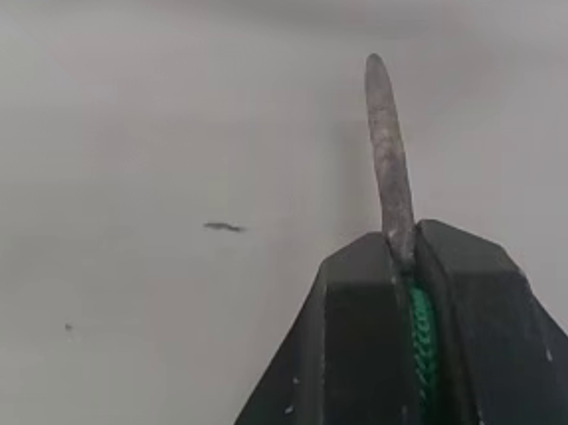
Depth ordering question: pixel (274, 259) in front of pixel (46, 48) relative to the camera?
yes

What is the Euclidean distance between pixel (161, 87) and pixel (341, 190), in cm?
about 4.1 centimetres

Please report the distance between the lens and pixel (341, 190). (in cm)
about 13.1 centimetres

